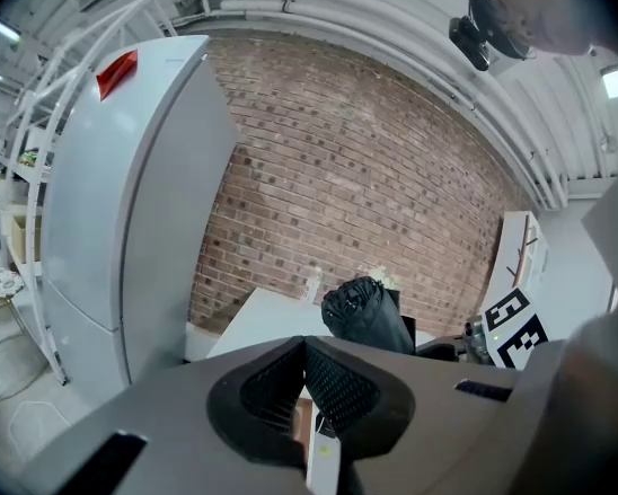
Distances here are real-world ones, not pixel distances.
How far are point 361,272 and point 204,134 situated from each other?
0.98 meters

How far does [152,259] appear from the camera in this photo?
0.43 meters

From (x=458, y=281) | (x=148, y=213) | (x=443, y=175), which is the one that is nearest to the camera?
(x=148, y=213)

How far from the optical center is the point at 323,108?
856 mm

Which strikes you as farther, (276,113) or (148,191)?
(276,113)

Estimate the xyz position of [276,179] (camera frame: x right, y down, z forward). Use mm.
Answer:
(-168, -360, 862)

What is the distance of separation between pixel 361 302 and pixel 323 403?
0.12m

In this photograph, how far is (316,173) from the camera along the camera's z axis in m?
0.88

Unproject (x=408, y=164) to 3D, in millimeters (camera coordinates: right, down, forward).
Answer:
(630, -528, 943)

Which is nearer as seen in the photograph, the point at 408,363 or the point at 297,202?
the point at 408,363

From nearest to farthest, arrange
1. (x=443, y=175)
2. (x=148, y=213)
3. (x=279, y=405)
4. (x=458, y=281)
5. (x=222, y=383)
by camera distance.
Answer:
(x=222, y=383)
(x=279, y=405)
(x=148, y=213)
(x=443, y=175)
(x=458, y=281)

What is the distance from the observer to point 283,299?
0.87 metres

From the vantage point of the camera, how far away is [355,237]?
36.85 inches

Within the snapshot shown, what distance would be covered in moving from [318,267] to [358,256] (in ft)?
0.88

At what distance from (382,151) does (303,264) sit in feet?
2.69

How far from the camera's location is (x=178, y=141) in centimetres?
37.7

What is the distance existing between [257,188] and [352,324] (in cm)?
84.5

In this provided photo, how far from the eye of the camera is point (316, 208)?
89.8 cm

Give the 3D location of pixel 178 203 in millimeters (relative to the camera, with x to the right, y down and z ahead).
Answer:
(-449, -157, 494)

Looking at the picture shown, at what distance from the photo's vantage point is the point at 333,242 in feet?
3.03

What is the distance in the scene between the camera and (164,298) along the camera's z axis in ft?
1.77

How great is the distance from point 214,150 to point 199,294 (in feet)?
2.52

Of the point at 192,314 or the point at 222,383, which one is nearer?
the point at 222,383
